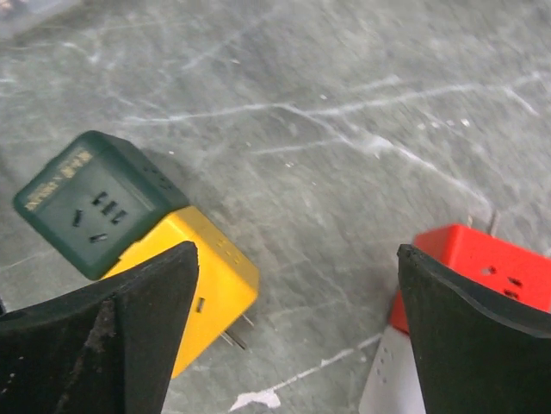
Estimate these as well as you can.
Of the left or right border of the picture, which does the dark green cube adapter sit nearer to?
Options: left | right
left

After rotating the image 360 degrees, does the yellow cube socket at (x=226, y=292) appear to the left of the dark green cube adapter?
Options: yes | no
no

